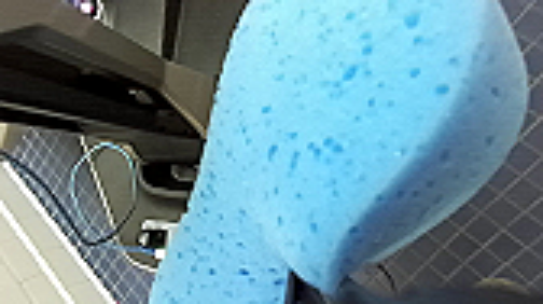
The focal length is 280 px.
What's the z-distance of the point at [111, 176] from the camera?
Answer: 510 millimetres.
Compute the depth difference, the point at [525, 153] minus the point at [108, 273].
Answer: -431 millimetres.
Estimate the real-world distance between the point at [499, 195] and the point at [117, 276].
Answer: 1105 millimetres.
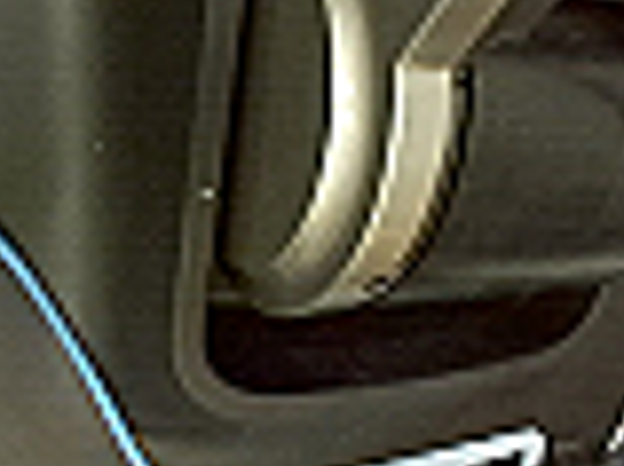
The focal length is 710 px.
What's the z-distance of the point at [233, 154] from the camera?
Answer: 210 millimetres.
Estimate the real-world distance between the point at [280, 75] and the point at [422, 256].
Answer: 60 millimetres.
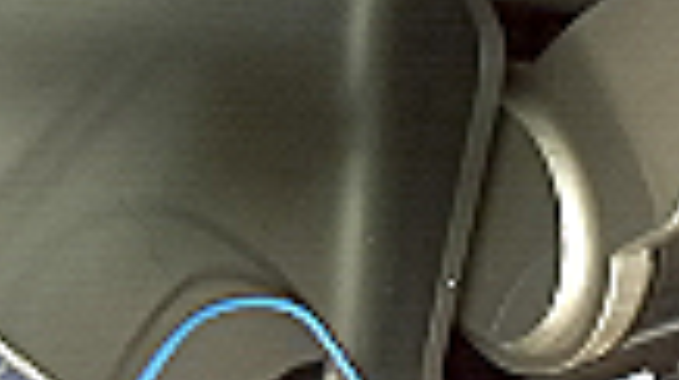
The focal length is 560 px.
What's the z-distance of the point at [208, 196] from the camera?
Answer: 212 millimetres.
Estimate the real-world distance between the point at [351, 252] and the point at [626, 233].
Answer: 113 millimetres.
